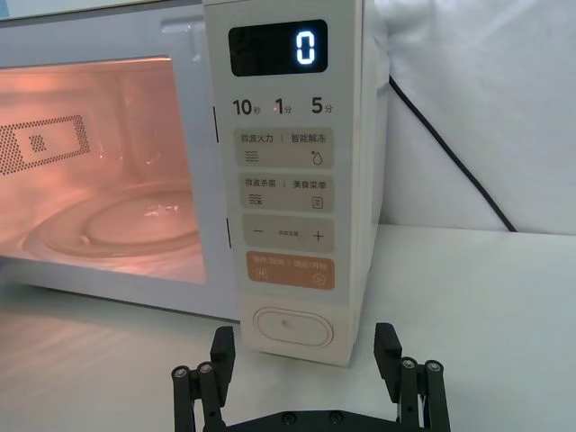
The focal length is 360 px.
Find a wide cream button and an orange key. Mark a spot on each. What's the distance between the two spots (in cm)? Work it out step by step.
Wide cream button: pixel (292, 327), depth ~ 24.8 cm
Orange key: pixel (290, 271), depth ~ 23.0 cm
Gap across the image ~ 4.2 cm
Depth gap = 24.8 - 23.0 = 1.8 cm
Distance = sqrt(gap across the image**2 + depth gap**2) = sqrt(4.2**2 + 1.8**2) = 4.6 cm
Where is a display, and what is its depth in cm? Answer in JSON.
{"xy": [305, 47], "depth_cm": 17.6}
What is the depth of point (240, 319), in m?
0.260
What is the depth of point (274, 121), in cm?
19.6
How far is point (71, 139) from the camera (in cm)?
42.6
